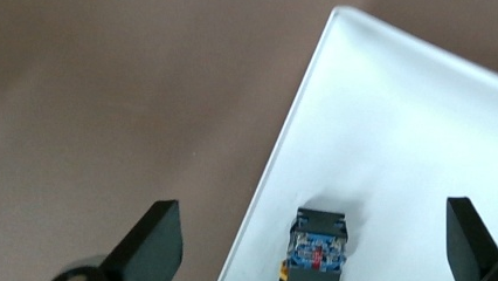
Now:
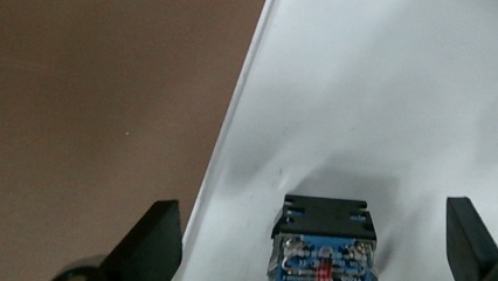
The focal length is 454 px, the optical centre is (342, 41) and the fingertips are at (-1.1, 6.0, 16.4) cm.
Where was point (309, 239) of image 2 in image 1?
[310, 235]
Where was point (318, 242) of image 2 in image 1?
[315, 237]
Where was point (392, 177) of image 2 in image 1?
[360, 201]
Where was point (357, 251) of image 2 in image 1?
[336, 243]
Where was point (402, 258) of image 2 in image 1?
[363, 247]
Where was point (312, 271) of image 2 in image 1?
[311, 252]
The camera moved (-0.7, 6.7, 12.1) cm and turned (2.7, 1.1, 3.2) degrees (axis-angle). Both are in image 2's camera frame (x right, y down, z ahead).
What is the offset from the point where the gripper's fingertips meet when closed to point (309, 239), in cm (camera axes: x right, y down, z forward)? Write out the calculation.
Same point in image 1: (310, 235)
Lens distortion: small
Without the rotation = (310, 235) rotated by (-2.7, -1.1, -3.2) degrees = (312, 263)
Shift in y = 263 - 239 = 24 px
Pixels from centre = 263 - 41 = 222 px
Depth = (focal length * move down - pixels from centre * move ahead) / shift = (454 * 6.7 - 222 * 12.1) / 24 = (3041.8 - 2686.2) / 24 = 355.6 / 24 = 14.8 cm
Right of the camera = (x - centre x) * depth / focal length = (309 - 342) * 14.8 / 454 = -1.1 cm
Down from the camera = (y - centre y) * depth / focal length = (239 - 41) * 14.8 / 454 = 6.5 cm
Offset = (right, down, depth) - fingertips = (-1.1, 6.5, 14.8) - (-1.1, 6.0, 16.4) = (0.0, 0.5, -1.6) cm
Between the fingers? yes
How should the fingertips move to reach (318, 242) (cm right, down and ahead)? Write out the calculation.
Same point in image 1: (315, 237)
Lens distortion: small
Without the rotation = (315, 237) rotated by (-2.7, -1.1, -3.2) degrees = (317, 265)
Shift in y = 265 - 242 = 23 px
Pixels from centre = 265 - 41 = 224 px
Depth = (focal length * move down - pixels from centre * move ahead) / shift = (454 * 6.7 - 224 * 12.1) / 23 = (3041.8 - 2710.4) / 23 = 331.4 / 23 = 14.4 cm
Right of the camera = (x - centre x) * depth / focal length = (318 - 342) * 14.4 / 454 = -0.8 cm
Down from the camera = (y - centre y) * depth / focal length = (242 - 41) * 14.4 / 454 = 6.4 cm
Offset = (right, down, depth) - fingertips = (-0.8, 6.4, 14.4) - (-1.1, 6.0, 16.4) = (0.3, 0.4, -2.0) cm
Between the fingers? yes
